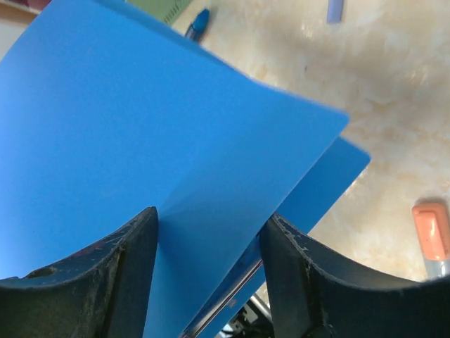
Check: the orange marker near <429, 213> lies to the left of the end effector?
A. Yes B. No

B.

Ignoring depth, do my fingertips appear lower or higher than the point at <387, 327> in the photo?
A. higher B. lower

A.

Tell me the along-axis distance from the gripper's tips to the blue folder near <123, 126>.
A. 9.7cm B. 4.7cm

B.

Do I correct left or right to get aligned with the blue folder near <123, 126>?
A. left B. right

A.

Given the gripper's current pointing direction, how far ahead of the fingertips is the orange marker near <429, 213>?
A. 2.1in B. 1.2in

A.

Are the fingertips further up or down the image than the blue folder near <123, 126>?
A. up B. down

B.

